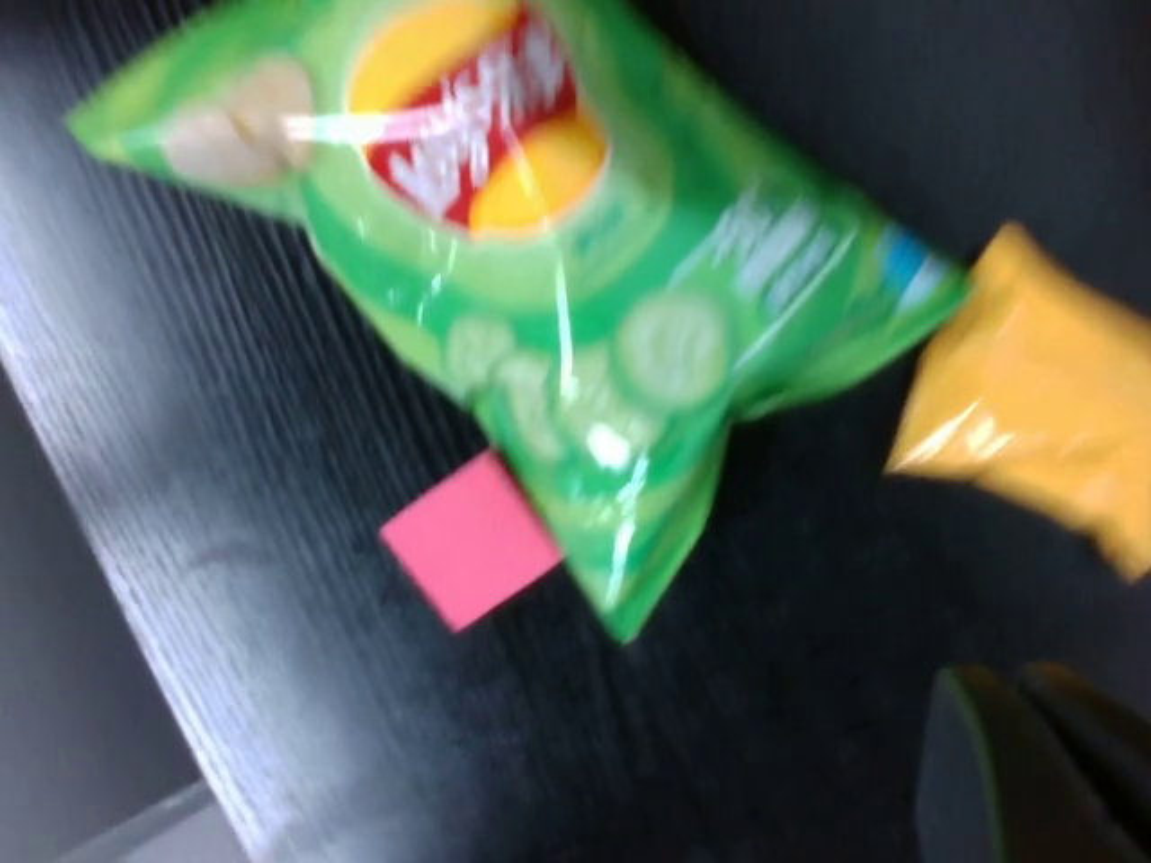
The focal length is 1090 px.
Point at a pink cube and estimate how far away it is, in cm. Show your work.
Location: (472, 540)
Edge pixels: (432, 487), (511, 596)
Span in the image = sqrt((511 - 432)^2 + (596 - 487)^2) = 135 px
True span: about 3.8 cm
Distance from the camera = focal length * true span / span in the image = 1090 * 3.8 / 135 = 30.7 cm
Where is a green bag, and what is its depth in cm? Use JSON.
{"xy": [540, 234], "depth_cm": 25.8}
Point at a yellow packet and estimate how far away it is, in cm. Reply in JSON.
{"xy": [1043, 432], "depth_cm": 30.8}
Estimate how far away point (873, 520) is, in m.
0.32
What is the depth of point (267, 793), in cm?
33.6
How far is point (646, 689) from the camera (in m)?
0.33
